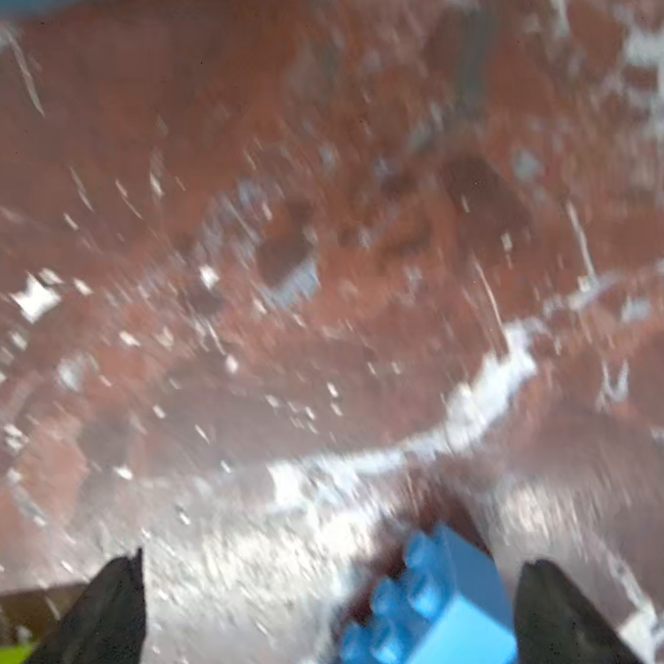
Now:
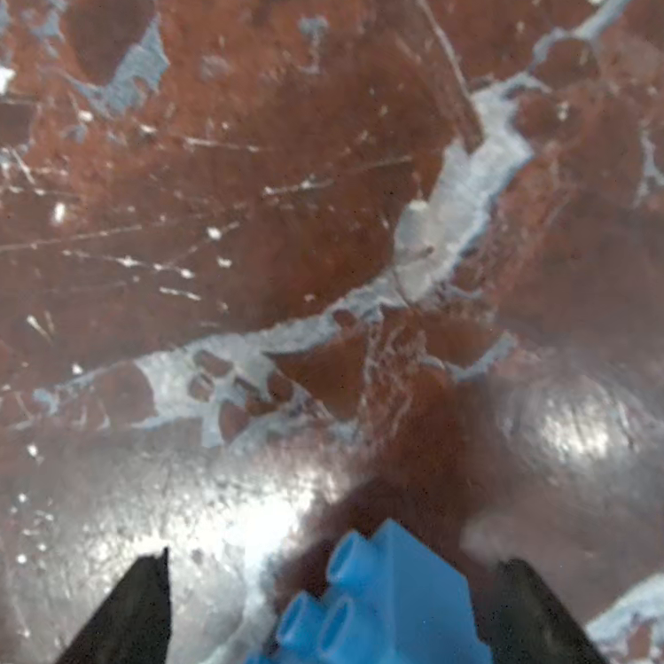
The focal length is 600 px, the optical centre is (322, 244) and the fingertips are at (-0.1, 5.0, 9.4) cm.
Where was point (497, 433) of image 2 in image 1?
[500, 538]
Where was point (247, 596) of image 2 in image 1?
[319, 633]
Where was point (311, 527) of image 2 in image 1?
[368, 587]
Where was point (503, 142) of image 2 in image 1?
[521, 360]
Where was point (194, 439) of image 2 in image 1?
[299, 522]
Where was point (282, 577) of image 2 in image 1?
[344, 617]
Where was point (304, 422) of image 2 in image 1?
[375, 519]
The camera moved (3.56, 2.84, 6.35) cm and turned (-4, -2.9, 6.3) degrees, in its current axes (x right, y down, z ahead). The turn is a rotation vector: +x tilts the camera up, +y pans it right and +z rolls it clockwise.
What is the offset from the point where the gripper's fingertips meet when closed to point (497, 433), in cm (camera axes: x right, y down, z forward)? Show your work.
In image 1: (500, 538)
Lens distortion: small
Without the rotation = (500, 538) rotated by (4, 2.9, -6.3) degrees = (556, 470)
Parallax in x = 556 - 497 = 59 px
Pixels from centre = 556 - 322 = 234 px
Depth = (focal length * move right - pixels from centre * move ahead) / parallax = (600 * 3.56 - 234 * 6.35) / 59 = (2136 - 1485.9) / 59 = 650.1 / 59 = 11.0 cm
Right of the camera: about 3.2 cm
Down from the camera: about 3.2 cm
Offset = (right, down, depth) - fingertips = (3.2, 3.2, 11.0) - (-0.1, 5.0, 9.4) = (3.3, -1.8, 1.6) cm
Between the fingers? no
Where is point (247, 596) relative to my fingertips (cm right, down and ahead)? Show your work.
In image 1: (319, 633)
Lens distortion: small
Without the rotation = (319, 633) rotated by (4, 2.9, -6.3) degrees = (388, 573)
Parallax in x = 388 - 247 = 141 px
Pixels from centre = 388 - 322 = 66 px
Depth = (focal length * move right - pixels from centre * move ahead) / parallax = (600 * 3.56 - 66 * 6.35) / 141 = (2136 - 419.1) / 141 = 1716.9 / 141 = 12.2 cm
Right of the camera: about -1.5 cm
Down from the camera: about 6.7 cm
Offset = (right, down, depth) - fingertips = (-1.5, 6.7, 12.2) - (-0.1, 5.0, 9.4) = (-1.4, 1.7, 2.8) cm
Between the fingers? no
